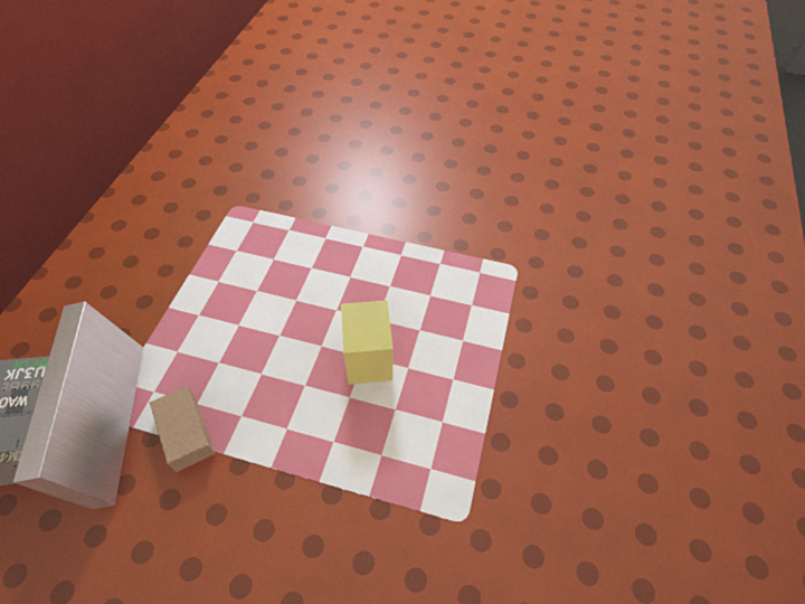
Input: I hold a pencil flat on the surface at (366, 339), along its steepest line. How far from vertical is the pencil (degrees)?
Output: 90
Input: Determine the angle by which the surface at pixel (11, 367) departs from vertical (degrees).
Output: 90
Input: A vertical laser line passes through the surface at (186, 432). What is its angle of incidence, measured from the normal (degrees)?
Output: 0
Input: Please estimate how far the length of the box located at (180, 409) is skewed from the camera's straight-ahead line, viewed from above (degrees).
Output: 29
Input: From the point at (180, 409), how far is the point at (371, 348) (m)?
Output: 0.17
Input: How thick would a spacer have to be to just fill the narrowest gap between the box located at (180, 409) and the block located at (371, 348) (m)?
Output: 0.13
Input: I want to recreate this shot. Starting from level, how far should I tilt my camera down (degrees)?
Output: 56
